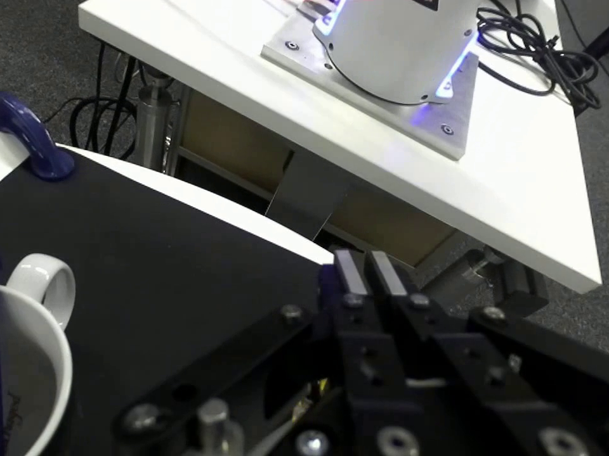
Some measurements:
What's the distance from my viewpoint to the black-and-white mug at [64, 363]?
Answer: 6.7 in
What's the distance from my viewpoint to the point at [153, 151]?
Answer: 21.7 in
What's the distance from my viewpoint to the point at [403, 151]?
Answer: 18.7 in
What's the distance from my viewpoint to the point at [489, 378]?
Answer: 3.5 in
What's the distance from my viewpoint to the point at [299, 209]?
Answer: 23.5 in
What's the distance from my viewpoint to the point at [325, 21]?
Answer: 20.8 in
